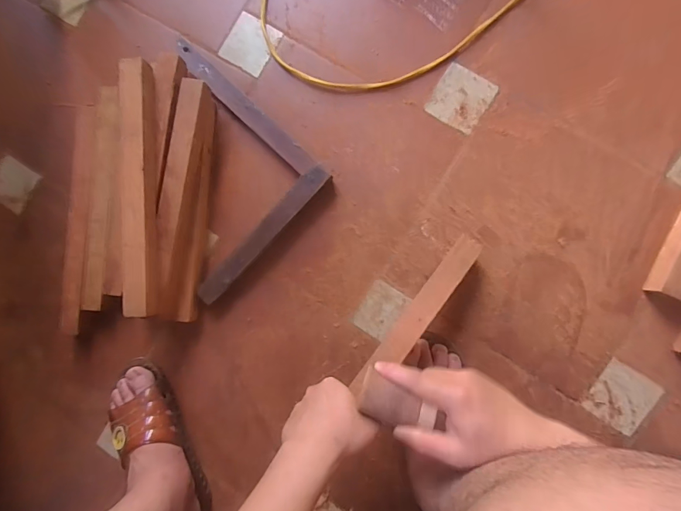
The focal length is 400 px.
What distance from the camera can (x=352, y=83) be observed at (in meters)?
0.574

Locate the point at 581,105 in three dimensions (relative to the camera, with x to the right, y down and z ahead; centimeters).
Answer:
(31.5, -19.9, 56.7)

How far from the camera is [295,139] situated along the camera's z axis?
564 mm

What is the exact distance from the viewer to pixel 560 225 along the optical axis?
0.566 metres

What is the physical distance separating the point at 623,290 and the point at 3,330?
927 millimetres

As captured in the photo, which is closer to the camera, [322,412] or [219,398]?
[322,412]

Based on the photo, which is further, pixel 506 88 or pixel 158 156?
pixel 506 88

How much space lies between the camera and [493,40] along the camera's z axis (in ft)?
1.876

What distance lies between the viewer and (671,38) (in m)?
0.556

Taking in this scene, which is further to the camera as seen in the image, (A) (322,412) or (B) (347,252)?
(B) (347,252)

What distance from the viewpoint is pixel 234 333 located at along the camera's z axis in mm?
579

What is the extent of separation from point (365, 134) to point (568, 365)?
41.4 centimetres

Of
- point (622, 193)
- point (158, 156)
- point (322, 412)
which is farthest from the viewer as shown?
point (622, 193)

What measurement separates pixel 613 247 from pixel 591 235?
33 millimetres

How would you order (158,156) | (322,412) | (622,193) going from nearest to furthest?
(322,412) < (158,156) < (622,193)

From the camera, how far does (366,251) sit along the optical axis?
1.904 ft

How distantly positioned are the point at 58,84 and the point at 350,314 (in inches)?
23.88

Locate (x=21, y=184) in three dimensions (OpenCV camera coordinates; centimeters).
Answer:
(-50.7, -11.2, 57.7)

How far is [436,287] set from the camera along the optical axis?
50.9 cm

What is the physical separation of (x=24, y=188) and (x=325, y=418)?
58.3cm

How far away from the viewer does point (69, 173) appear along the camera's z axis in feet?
1.848

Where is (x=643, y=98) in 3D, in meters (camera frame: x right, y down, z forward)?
(0.389, -0.204, 0.565)

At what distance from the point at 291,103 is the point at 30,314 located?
0.541 meters
